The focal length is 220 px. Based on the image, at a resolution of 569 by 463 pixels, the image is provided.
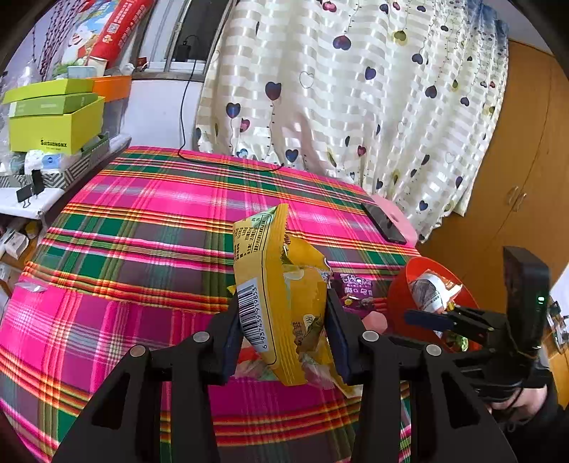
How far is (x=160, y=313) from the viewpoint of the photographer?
0.189 metres

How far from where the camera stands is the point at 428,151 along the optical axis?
0.772m

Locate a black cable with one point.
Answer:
(255, 170)

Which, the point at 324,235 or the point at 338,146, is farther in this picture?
the point at 338,146

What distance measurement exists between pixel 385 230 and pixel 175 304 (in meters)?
0.467

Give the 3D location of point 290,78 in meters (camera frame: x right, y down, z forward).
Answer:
(0.022, -0.453, 0.499)

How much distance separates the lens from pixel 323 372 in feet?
0.588

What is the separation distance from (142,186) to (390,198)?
0.918m

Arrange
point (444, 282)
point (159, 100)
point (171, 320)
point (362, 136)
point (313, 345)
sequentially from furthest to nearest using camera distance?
point (362, 136) → point (159, 100) → point (444, 282) → point (171, 320) → point (313, 345)

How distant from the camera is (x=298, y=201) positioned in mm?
475

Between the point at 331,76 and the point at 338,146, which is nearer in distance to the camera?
the point at 331,76

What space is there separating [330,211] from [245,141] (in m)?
0.370

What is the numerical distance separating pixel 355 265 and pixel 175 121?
684 millimetres

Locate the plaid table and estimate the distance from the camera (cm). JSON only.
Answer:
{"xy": [142, 221], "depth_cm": 27.6}

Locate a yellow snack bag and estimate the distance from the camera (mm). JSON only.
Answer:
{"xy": [285, 306], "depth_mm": 85}

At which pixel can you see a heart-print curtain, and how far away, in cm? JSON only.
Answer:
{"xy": [356, 107], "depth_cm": 61.0}

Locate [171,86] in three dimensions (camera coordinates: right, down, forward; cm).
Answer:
(-36.0, -49.4, 51.1)

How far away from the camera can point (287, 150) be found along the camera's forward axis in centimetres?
66.9

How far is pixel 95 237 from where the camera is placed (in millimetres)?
219

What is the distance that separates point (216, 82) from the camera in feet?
1.624

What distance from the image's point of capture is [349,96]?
581mm
